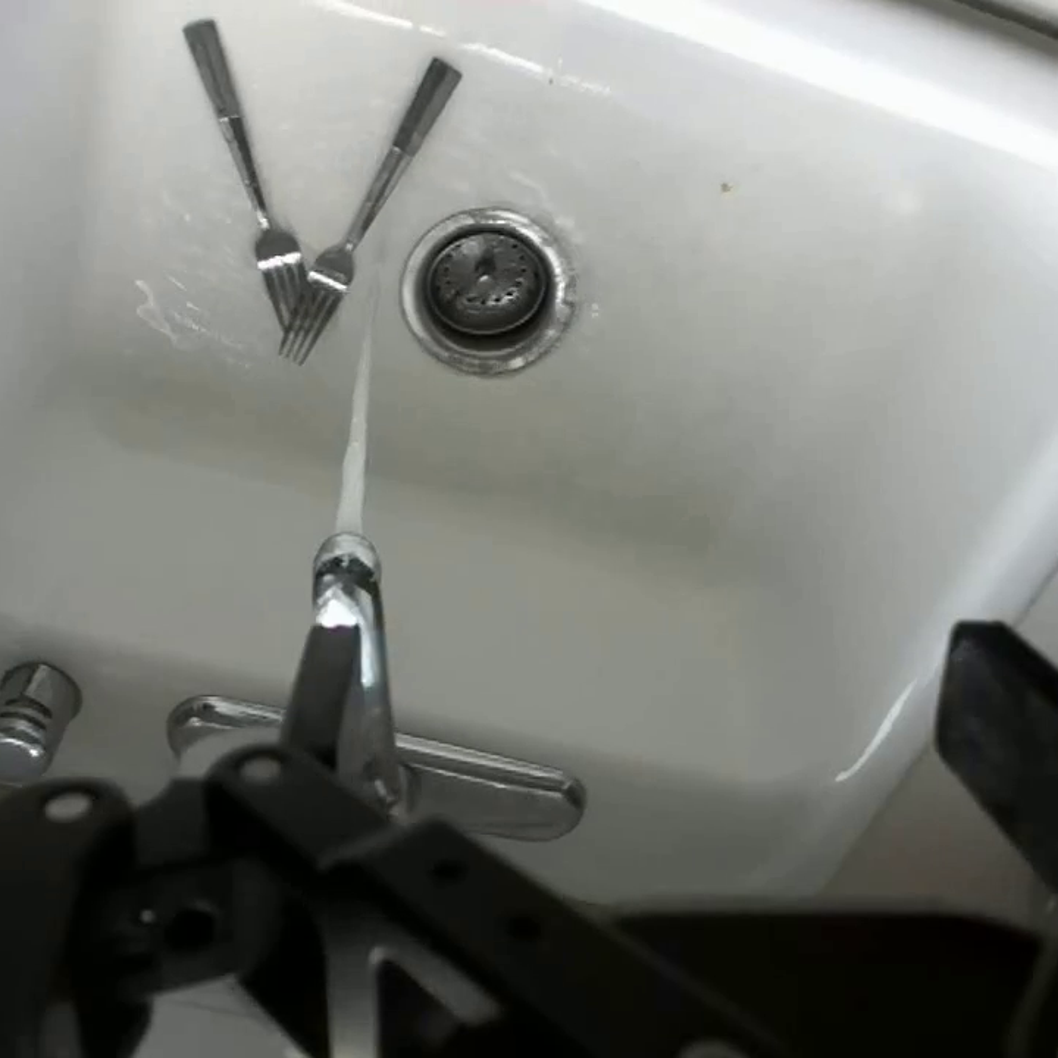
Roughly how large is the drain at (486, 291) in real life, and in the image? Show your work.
True span ≈ 11.1 cm
Edges: (401, 291), (572, 291)
Apparent span = 572 − 401 = 171 px
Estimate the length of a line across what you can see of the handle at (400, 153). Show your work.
True span ≈ 12.5 cm
Edges: (350, 248), (449, 63)
Apparent span = √((449 − 350)² + (248 − 63)²) = 210 px
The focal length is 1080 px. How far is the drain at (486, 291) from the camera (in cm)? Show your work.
Distance from the camera = focal length × true span ÷ apparent span = 1080 × 11.1 ÷ 171 = 70.1 cm
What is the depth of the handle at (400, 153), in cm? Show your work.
Distance from the camera = focal length × true span ÷ apparent span = 1080 × 12.5 ÷ 210 = 64.3 cm
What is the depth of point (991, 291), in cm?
61.8
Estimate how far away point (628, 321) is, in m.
0.714
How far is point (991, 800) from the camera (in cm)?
14.6
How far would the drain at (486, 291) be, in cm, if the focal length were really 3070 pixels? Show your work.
Distance from the camera = focal length × true span ÷ apparent span = 3070 × 11.1 ÷ 171 = 199.3 cm
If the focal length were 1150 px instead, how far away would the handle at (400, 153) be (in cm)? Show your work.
Distance from the camera = focal length × true span ÷ apparent span = 1150 × 12.5 ÷ 210 = 68.5 cm
